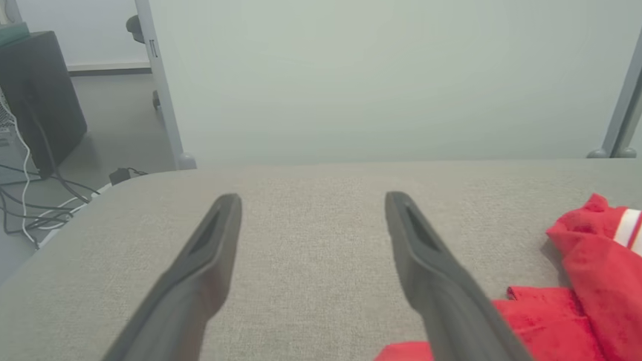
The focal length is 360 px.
farther object (the point at (114, 264) | the point at (53, 132)) = point at (53, 132)
farther object (the point at (36, 294) | the point at (564, 62)) = point at (564, 62)
farther object (the point at (24, 267) | the point at (42, 145)) = point at (42, 145)
the point at (622, 32) depth estimate (meters) = 0.696
